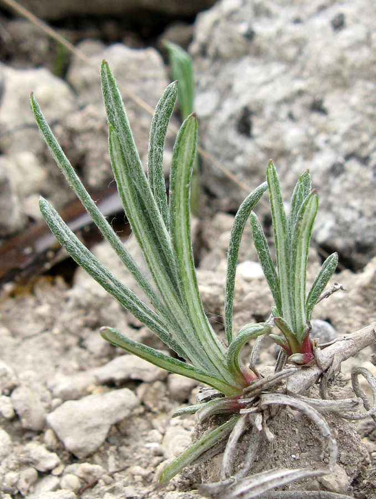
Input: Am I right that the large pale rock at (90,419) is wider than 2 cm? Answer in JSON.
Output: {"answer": false}
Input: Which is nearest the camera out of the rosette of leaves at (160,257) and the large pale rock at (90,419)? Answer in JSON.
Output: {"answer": "rosette of leaves"}
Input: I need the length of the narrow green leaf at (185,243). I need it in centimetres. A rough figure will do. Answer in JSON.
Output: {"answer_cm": 4}
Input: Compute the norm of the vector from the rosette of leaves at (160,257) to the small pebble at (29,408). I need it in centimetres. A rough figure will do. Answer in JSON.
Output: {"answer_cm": 5}
